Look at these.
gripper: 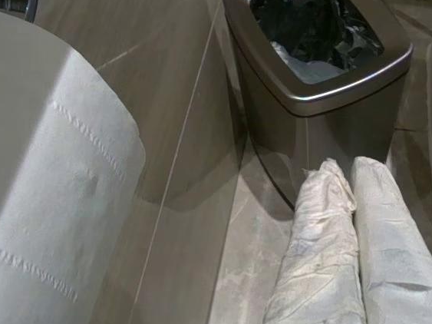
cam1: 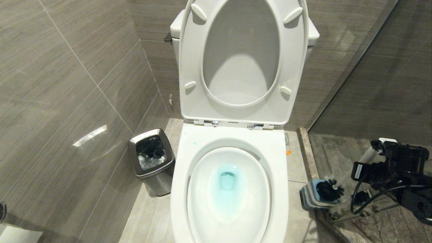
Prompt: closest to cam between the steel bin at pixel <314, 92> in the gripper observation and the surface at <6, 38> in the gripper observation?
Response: the surface at <6, 38> in the gripper observation

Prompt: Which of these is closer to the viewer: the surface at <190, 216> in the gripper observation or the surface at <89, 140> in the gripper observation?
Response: the surface at <89, 140> in the gripper observation

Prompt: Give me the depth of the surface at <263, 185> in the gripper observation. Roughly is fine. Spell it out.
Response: eight hundred fifty millimetres

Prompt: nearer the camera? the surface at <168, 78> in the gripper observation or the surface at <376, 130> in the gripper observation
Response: the surface at <168, 78> in the gripper observation

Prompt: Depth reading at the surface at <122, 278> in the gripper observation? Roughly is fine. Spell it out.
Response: four hundred fifty-three millimetres

